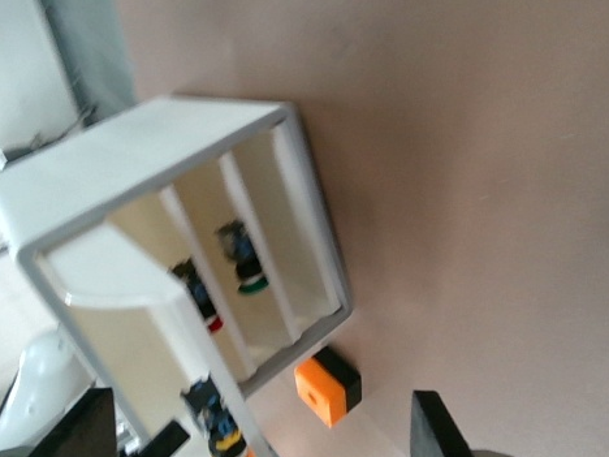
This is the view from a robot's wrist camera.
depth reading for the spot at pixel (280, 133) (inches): 20
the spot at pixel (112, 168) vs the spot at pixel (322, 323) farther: spot at pixel (322, 323)
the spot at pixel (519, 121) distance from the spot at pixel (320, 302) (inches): 15
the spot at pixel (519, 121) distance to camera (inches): 13
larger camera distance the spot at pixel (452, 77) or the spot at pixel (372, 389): spot at pixel (372, 389)
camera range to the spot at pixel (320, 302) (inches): 26
